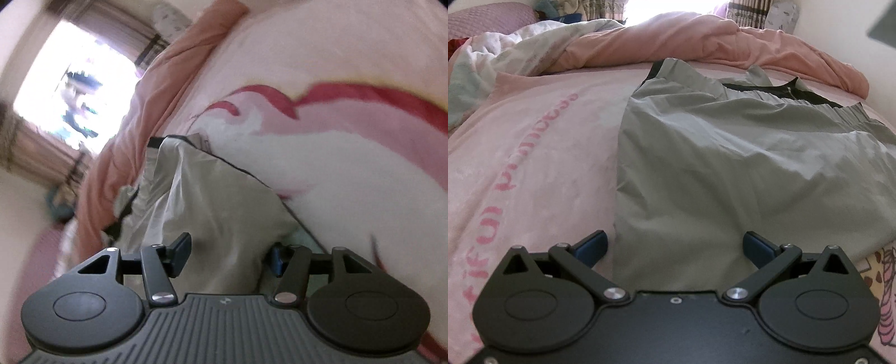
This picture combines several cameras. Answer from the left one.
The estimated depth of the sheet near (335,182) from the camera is 12 cm.
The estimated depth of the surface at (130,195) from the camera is 39 cm.
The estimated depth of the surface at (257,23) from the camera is 38 cm.
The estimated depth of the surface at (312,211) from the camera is 13 cm.
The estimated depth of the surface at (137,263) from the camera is 8 cm.
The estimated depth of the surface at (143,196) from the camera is 30 cm.
